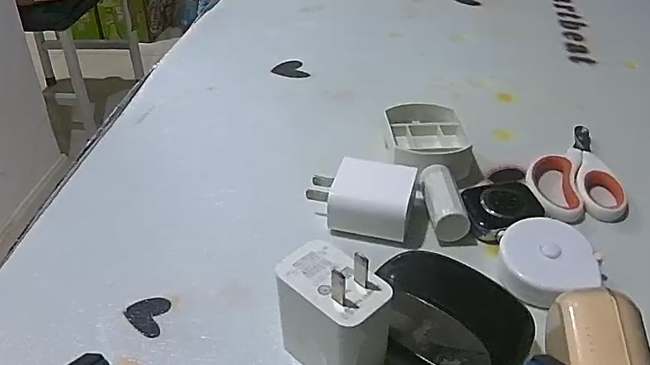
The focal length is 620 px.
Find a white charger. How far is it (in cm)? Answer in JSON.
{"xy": [332, 316], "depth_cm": 22.5}
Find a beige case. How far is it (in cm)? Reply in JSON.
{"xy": [605, 341], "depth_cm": 21.9}
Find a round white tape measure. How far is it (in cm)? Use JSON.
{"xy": [547, 259], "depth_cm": 28.9}
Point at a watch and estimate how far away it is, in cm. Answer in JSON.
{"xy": [501, 205], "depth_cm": 32.6}
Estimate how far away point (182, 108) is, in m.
0.427
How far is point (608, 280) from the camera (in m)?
0.297
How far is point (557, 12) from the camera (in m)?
0.549
